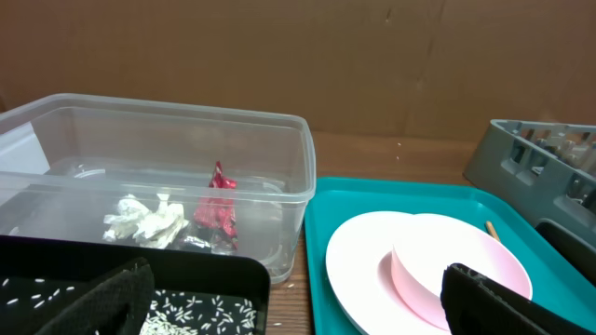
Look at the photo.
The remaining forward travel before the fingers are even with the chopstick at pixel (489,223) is 26.5 cm.
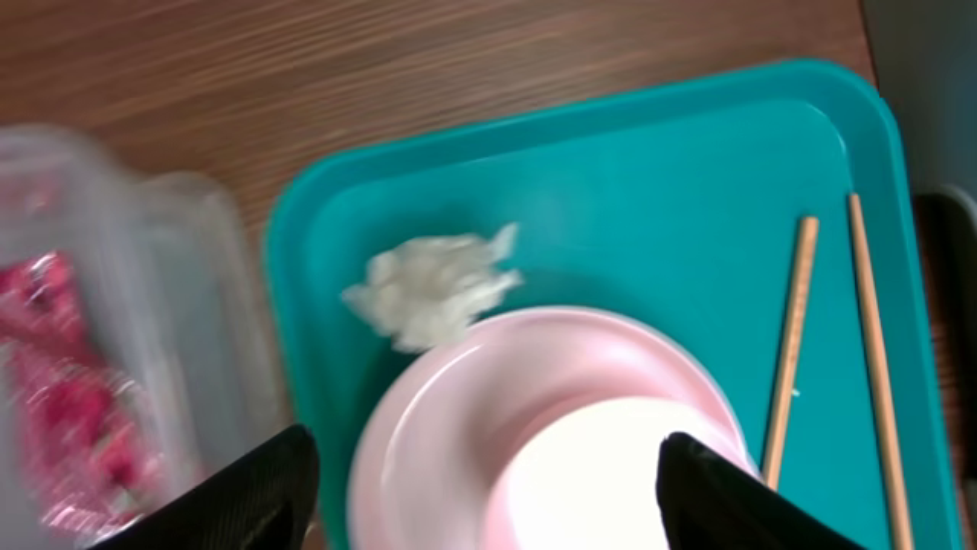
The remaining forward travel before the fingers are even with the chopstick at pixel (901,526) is 10.1 cm.
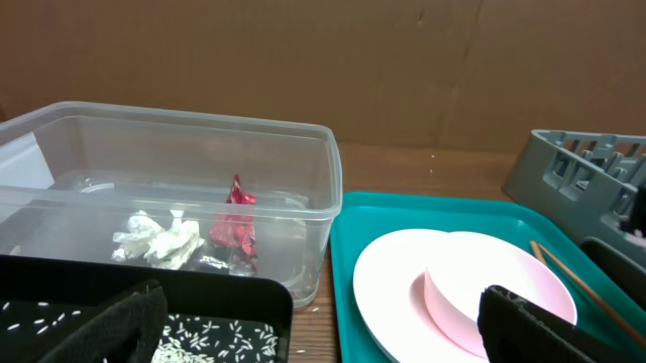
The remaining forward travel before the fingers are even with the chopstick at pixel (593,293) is 18.6 cm.
